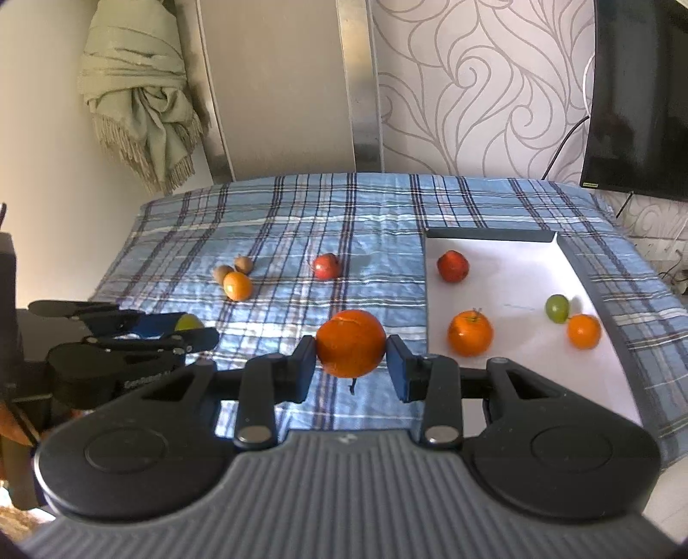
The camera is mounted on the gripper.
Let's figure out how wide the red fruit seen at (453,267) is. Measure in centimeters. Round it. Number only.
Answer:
3
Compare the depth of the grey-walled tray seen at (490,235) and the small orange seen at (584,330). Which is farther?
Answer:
grey-walled tray
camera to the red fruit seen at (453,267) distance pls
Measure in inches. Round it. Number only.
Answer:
13
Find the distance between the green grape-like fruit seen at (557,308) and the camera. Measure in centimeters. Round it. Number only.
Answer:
26
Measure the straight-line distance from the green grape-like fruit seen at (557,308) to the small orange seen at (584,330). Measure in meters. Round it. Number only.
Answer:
0.04
